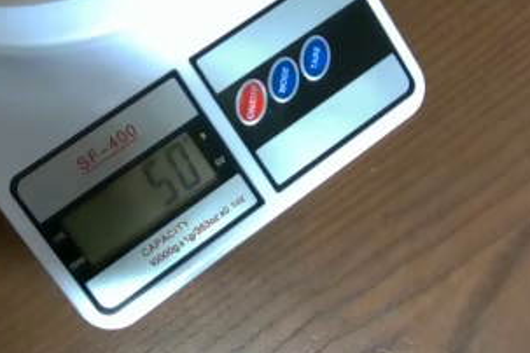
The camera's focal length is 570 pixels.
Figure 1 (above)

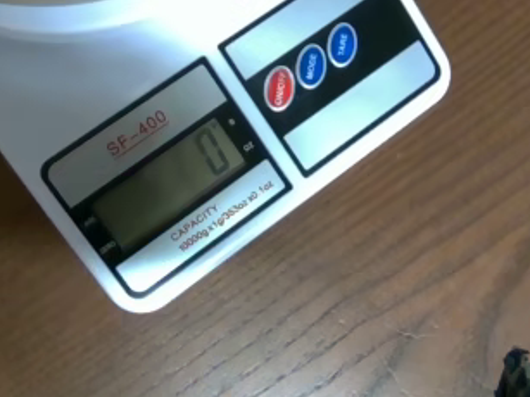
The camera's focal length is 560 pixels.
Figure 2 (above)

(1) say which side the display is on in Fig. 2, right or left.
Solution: Left.
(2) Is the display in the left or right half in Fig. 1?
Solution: Left.
